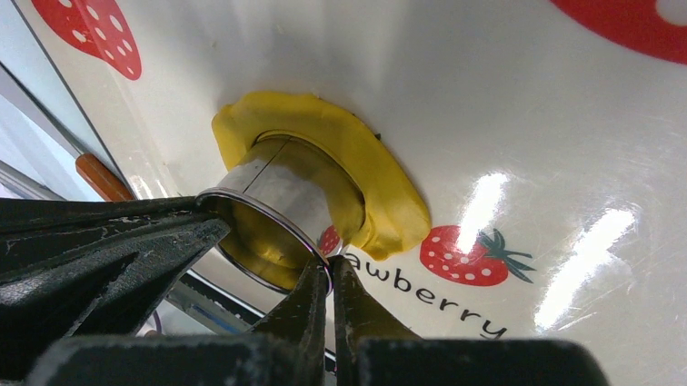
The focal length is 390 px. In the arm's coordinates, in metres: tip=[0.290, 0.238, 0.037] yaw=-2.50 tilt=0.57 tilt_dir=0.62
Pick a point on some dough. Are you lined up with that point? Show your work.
Dough: pixel (343, 137)
Going straight down, the gripper lands at: (356, 232)
Gap right in the picture: about -0.008 m
Gap up in the picture: about 0.044 m
Picture right, in the arm's axes = (cos(yaw), sin(yaw)) = (cos(-2.50), sin(-2.50)) = (-0.801, -0.598)
Picture up, in the arm's axes = (-sin(yaw), cos(yaw)) = (0.598, -0.801)
Move = gap right * picture right + gap up * picture up = -0.008 * (-0.801, -0.598) + 0.044 * (0.598, -0.801) = (0.033, -0.030) m
New position = tip + move = (0.290, 0.238) + (0.033, -0.030) = (0.323, 0.208) m
Length of the move = sqrt(0.033^2 + (-0.030)^2) = 0.045 m
Lined up (within 0.02 m)? 0.045 >= 0.02, so no
